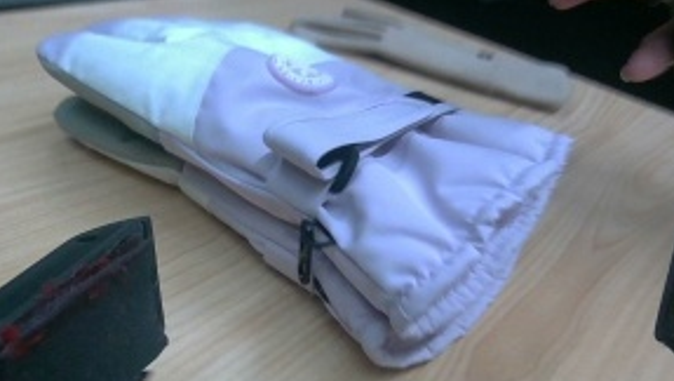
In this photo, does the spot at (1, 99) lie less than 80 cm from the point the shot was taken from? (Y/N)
Y
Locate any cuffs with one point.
(452, 257)
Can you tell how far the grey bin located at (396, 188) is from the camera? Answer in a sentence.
I can't see the grey bin here.
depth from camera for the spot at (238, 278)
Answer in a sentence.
The spot at (238, 278) sits 21.5 cm from the camera.
